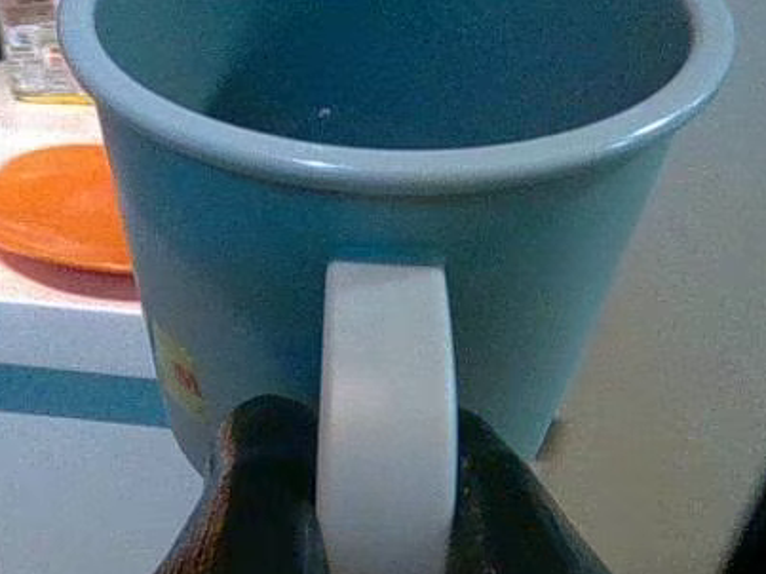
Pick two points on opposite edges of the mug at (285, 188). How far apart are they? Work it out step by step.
Actual size ≈ 7.5 cm
Edges: (85, 88), (583, 338)
Apparent size = √((583 − 85)² + (338 − 88)²) = 557 px
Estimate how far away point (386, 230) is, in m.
0.080
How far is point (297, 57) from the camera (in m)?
0.142
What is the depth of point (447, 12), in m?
0.135
